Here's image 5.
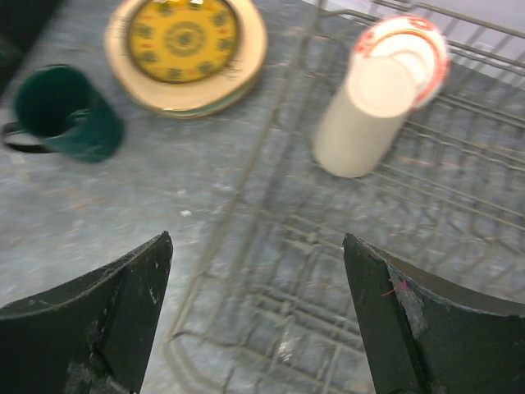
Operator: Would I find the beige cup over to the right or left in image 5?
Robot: right
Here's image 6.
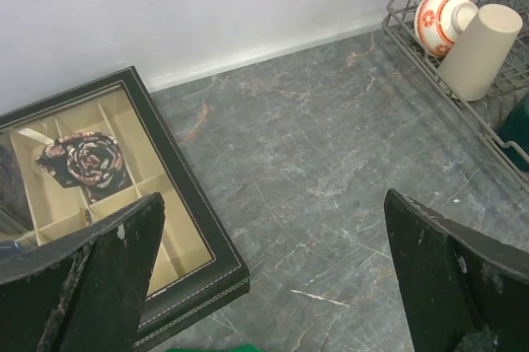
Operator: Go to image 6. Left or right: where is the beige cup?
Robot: right
